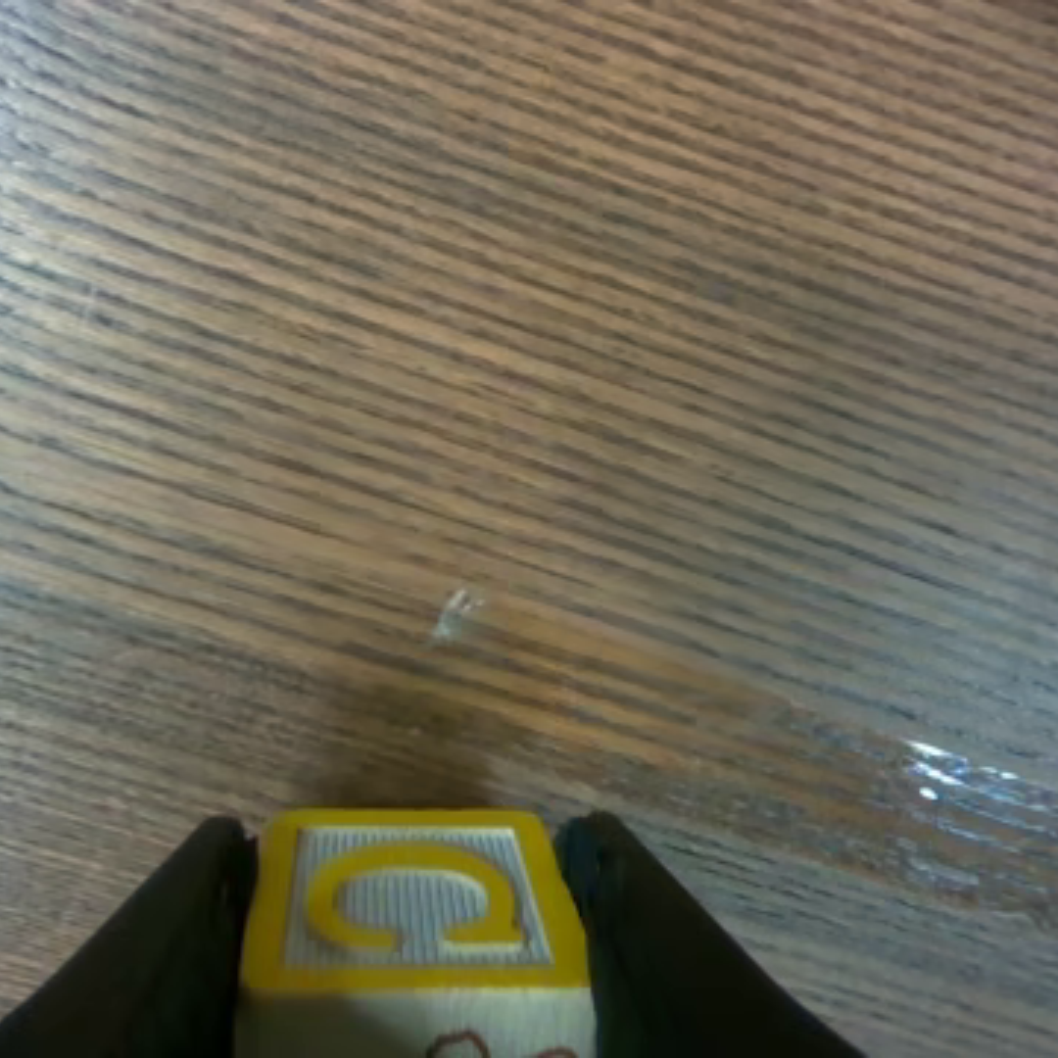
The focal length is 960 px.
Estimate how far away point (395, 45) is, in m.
0.096
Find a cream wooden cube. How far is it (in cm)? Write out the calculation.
Position in the image: (409, 930)
Edge pixels: (248, 934), (583, 934)
Size in the image = 583 − 248 = 335 px
Real size ≈ 2.9 cm
Depth = focal length × real size / size in the image = 960 × 2.9 / 335 = 8.3 cm
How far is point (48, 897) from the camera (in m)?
0.112
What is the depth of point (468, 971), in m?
0.076
